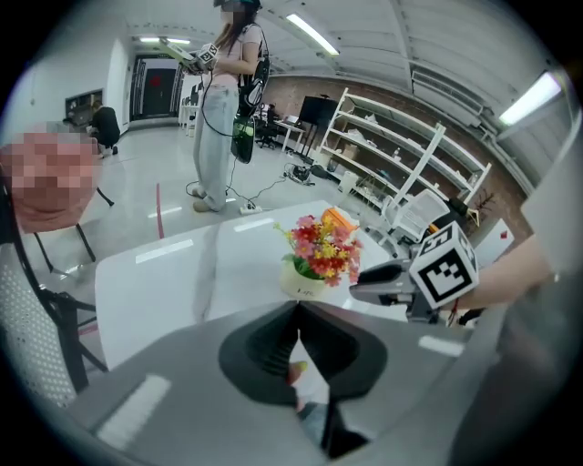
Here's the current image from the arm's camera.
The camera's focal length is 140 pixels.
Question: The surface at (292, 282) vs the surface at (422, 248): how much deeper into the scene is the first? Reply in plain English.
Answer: The front-to-back separation from the surface at (422, 248) back to the surface at (292, 282) is 0.148 m.

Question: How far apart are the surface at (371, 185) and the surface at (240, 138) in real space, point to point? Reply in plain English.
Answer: As the crow flies, the surface at (371, 185) to the surface at (240, 138) is 2.743 m.

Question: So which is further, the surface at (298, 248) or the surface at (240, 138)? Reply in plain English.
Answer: In this photo, of the surface at (298, 248) and the surface at (240, 138), the more distant one is the surface at (240, 138).

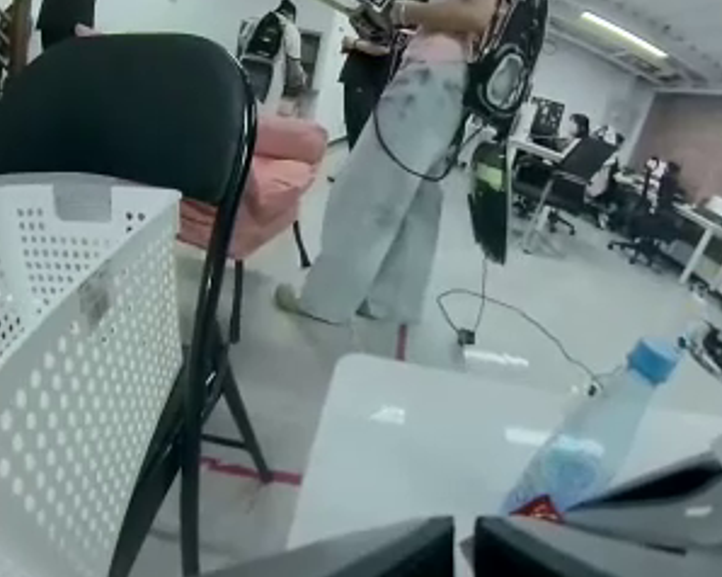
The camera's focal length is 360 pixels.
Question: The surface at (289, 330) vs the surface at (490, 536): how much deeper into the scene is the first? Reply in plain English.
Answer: The front-to-back separation from the surface at (490, 536) back to the surface at (289, 330) is 1.178 m.

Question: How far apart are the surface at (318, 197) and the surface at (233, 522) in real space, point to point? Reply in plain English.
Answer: As the crow flies, the surface at (318, 197) to the surface at (233, 522) is 2.261 m.

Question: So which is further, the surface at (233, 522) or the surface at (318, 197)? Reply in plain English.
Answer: In this photo, of the surface at (233, 522) and the surface at (318, 197), the more distant one is the surface at (318, 197).

